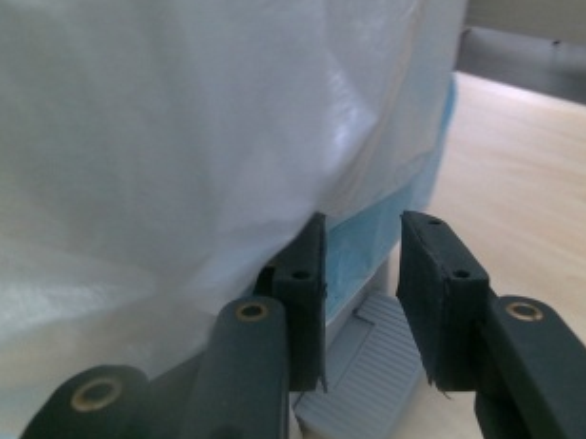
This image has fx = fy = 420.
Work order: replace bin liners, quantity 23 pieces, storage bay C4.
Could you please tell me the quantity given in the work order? 23 pieces
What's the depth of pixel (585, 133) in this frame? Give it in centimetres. I'd estimate 30.8 centimetres.
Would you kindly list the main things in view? Gripper fingers, white plastic, blue material, grey ridged part, pale surface
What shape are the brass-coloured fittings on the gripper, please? Round, like rings
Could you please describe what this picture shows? A close-up view past two dark gripper fingers shows a translucent white plastic sheet or bag, something light blue, and a grey ridged part on a pale wood-like surface.
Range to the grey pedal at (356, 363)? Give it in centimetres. The camera is 20.8 centimetres from the grey pedal at (356, 363).
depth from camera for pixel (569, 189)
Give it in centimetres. Roughly 26.8 centimetres.
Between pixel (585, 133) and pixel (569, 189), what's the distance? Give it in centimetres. About 7.3 centimetres apart.
